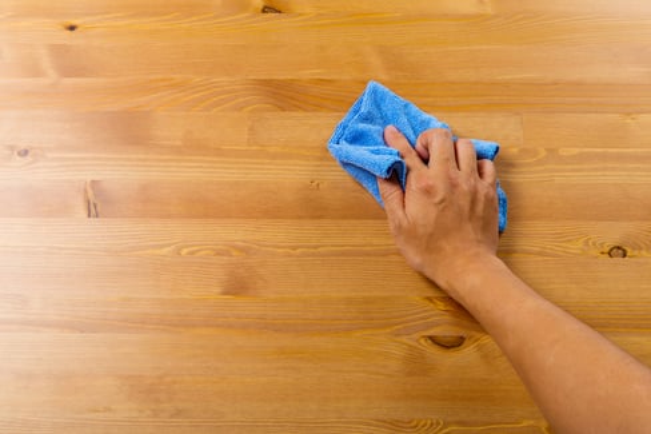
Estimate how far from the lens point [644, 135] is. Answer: about 63.8 centimeters
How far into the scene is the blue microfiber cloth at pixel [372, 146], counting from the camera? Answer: about 60.9 centimeters
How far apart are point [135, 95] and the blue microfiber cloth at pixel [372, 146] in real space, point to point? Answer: about 23.7 centimeters
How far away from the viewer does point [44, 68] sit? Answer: about 65.3 centimeters
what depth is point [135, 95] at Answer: about 64.5 centimeters
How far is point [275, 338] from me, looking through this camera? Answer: about 58.2 centimeters
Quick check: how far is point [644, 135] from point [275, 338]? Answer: about 40.1 centimeters
